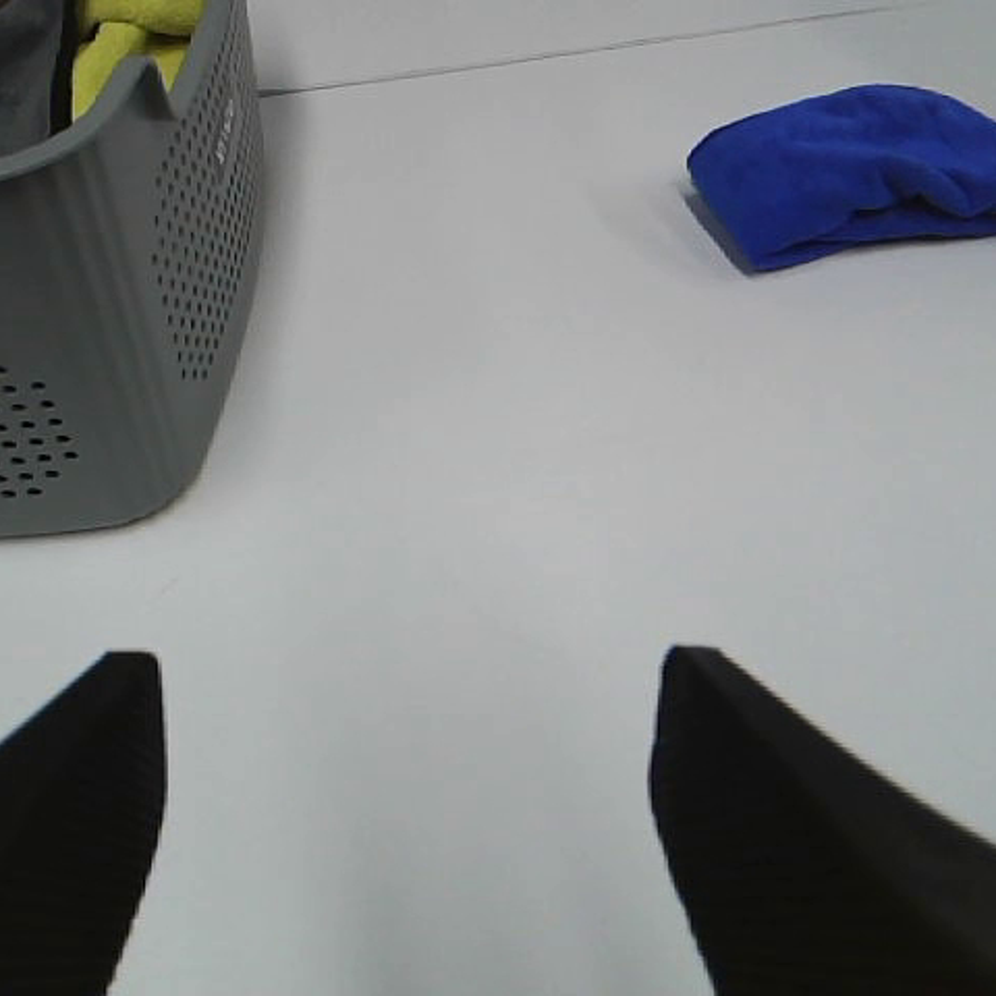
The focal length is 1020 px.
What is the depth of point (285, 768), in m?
0.380
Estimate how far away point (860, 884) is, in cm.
7.4
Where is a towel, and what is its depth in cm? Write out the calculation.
Position in the image: (814, 177)
Endpoints: (864, 88), (888, 240)
Span in the image = sqrt((888 - 864)**2 + (240 - 88)**2) = 154 px
True span ~ 8.6 cm
Depth = focal length * true span / span in the image = 1020 * 8.6 / 154 = 57.0 cm
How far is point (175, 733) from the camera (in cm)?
39.1
